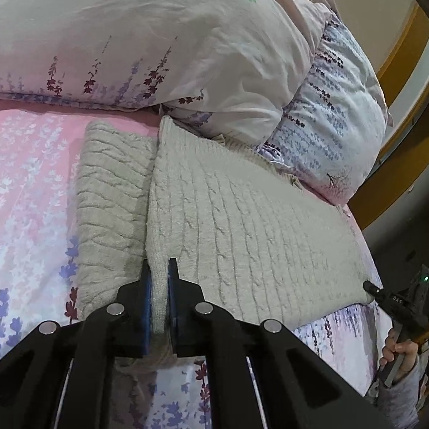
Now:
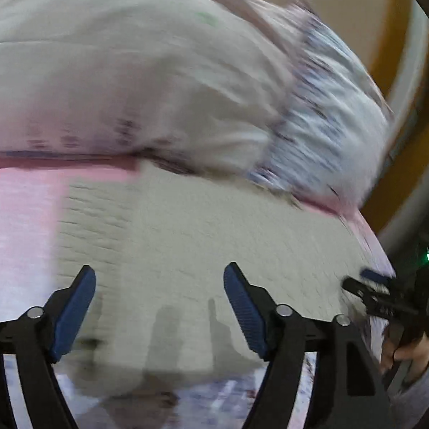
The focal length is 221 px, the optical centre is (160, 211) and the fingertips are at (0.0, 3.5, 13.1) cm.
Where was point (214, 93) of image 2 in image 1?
[245, 62]
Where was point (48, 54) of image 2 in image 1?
out of view
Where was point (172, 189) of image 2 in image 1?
[193, 149]
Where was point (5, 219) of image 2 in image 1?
[10, 162]
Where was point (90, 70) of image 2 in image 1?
[129, 16]
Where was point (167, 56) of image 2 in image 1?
[208, 17]
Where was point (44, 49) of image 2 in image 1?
out of view
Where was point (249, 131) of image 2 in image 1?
[265, 106]
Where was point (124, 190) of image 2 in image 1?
[147, 141]
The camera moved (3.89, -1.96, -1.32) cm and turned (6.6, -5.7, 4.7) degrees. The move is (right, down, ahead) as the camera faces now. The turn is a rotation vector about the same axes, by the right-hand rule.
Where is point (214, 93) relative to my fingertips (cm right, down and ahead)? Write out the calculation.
In image 1: (245, 62)
Lens distortion: too large to triangulate
Depth ≈ 20.1 cm
Right of the camera ≈ 5.7 cm
Down from the camera ≈ -12.2 cm
From the fingertips = (right, down, depth) - fingertips = (5.7, -12.2, 20.1) - (0.0, 3.5, 13.1) = (5.7, -15.7, 7.0) cm
Between the fingers? no
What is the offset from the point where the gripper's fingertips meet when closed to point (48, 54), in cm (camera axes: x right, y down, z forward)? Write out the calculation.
In image 1: out of view, so can't triangulate
Depth ≈ 14.3 cm
Right of the camera ≈ -10.2 cm
Down from the camera ≈ -14.2 cm
From the fingertips = (right, down, depth) - fingertips = (-10.2, -14.2, 14.3) - (0.0, 3.5, 13.1) = (-10.2, -17.7, 1.2) cm
Between the fingers? no
